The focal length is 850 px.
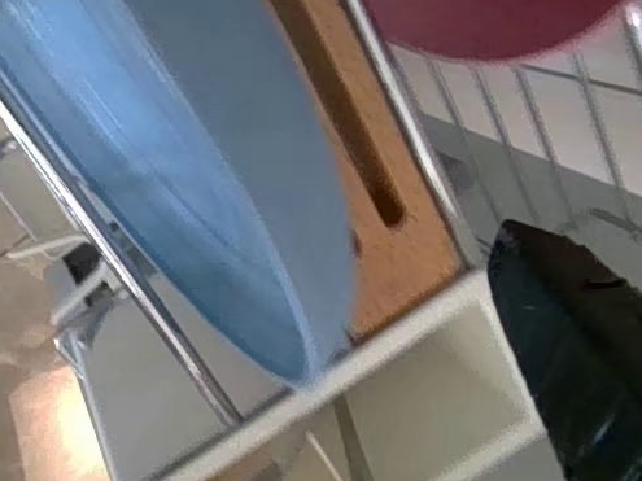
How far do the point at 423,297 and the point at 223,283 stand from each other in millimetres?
81

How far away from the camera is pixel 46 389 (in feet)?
2.915

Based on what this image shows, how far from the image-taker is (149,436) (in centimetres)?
29.0

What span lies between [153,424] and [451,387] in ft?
0.373

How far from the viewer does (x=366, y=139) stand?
0.267 metres

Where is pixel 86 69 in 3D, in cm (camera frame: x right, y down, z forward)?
(-6.4, -4.7, 22.8)

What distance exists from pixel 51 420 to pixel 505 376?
2.300 feet

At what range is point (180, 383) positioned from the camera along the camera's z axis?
30.4 centimetres

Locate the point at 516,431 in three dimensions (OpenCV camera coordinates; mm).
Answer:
(68, 69, 322)

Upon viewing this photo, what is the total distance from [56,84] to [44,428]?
2.460ft

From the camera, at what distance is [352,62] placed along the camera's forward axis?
255mm

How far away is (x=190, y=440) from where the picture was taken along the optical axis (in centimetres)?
28.1

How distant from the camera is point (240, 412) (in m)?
0.280

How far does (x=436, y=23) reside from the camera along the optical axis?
10.17 inches

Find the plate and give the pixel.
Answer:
(129, 91)
